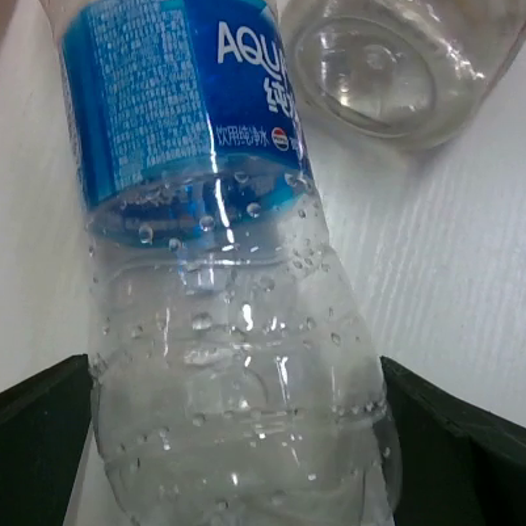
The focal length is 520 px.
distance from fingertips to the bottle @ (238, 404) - 4 cm.
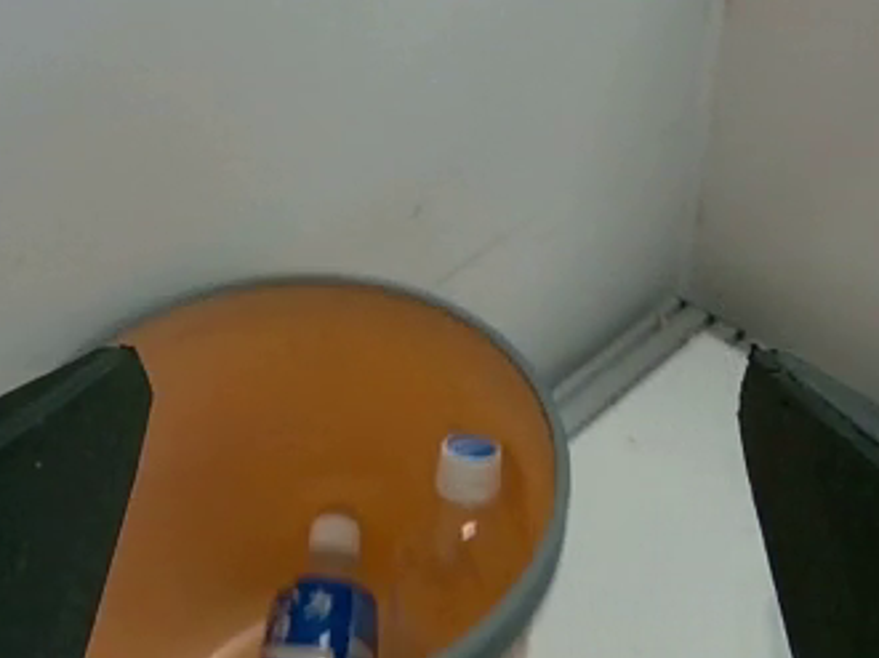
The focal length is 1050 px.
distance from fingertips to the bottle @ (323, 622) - 44 cm.
